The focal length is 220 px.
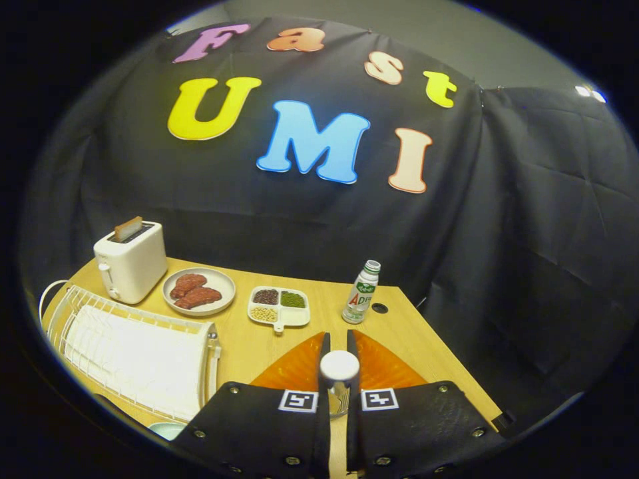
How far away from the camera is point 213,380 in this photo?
0.26m

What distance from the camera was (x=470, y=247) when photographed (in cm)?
72.6

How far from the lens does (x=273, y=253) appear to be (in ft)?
2.56

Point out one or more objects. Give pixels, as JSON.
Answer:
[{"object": "white wire dish rack", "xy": [130, 352]}, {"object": "flat orange plate", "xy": [296, 372]}, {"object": "white round-ended spoon", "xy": [339, 366]}]

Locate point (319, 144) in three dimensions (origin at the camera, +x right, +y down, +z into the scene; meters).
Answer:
(-0.009, -0.374, 0.681)

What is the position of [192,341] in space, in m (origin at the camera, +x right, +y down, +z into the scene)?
(-0.261, 0.225, 0.332)

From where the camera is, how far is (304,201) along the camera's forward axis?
74.4cm

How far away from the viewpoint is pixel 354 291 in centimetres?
49.2

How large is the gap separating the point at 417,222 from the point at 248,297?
2.255 feet

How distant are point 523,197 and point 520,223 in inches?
4.79

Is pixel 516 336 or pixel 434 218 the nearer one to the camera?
pixel 516 336

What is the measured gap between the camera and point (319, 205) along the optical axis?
76.0cm

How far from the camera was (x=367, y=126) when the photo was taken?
0.68 meters

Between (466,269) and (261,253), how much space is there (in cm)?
80.3

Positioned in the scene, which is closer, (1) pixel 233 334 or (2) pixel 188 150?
(1) pixel 233 334

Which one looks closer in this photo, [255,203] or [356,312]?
[356,312]

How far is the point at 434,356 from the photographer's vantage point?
15.80 inches

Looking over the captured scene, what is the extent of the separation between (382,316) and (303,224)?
0.44m
